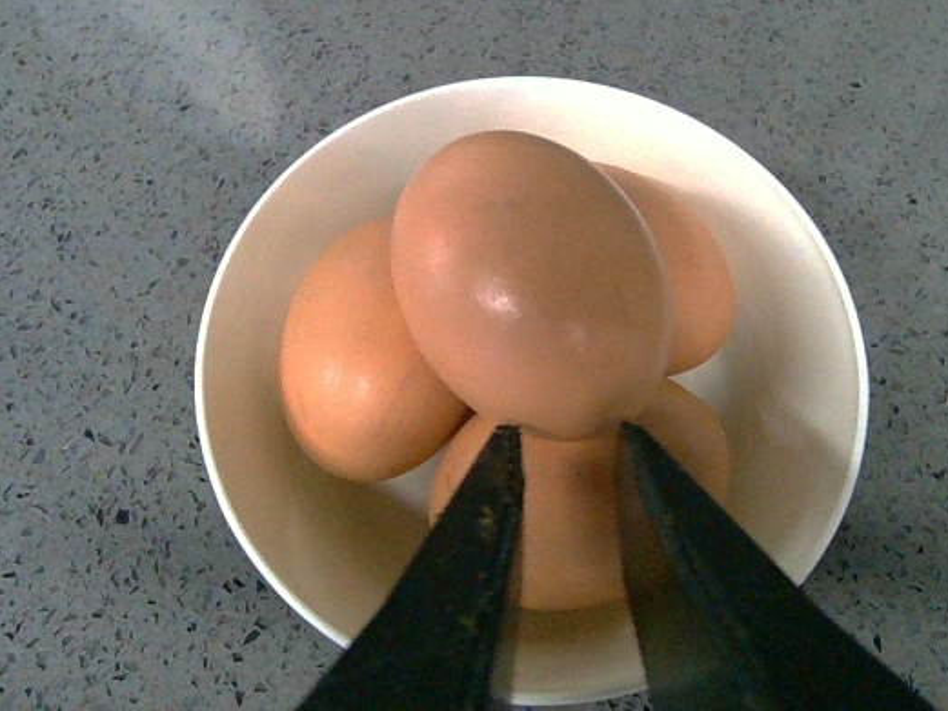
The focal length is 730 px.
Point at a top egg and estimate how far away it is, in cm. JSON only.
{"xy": [526, 266], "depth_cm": 10.1}
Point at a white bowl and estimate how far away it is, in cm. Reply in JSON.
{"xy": [330, 539], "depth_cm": 12.4}
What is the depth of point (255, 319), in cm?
13.9
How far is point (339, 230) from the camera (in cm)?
15.0
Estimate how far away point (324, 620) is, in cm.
10.6
